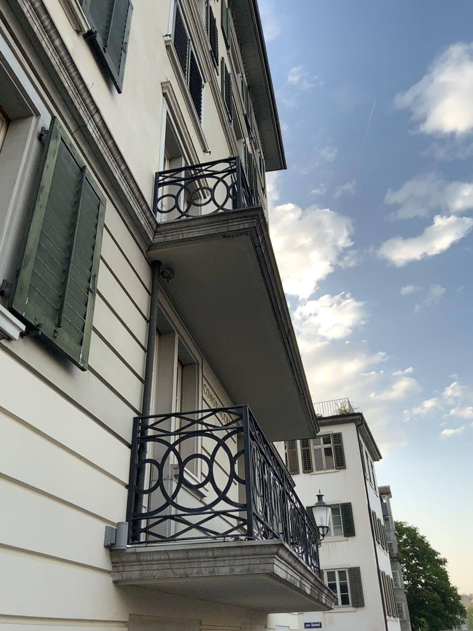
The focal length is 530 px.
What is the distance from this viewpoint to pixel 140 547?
10.4 ft

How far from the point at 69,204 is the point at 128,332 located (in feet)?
4.05

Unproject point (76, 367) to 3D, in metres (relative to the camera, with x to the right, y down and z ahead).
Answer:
(-0.94, 0.31, 3.08)

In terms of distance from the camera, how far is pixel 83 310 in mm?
3170

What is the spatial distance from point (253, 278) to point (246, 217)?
0.70 meters

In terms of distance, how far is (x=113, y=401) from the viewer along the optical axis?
3611 millimetres

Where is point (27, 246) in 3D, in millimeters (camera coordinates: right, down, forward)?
(-1086, -348, 2717)

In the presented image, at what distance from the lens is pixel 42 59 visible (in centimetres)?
312

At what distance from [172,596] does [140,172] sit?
143 inches

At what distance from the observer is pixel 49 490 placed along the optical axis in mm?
2662

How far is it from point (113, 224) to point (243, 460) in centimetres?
197

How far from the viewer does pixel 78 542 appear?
2873 millimetres

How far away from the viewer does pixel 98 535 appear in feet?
10.2

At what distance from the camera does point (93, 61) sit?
432 cm

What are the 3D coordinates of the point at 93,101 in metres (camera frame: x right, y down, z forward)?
(-1.03, -1.52, 3.76)

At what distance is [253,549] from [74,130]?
2.84 metres

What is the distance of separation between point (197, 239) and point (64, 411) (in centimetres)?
208

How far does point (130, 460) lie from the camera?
3.71 metres
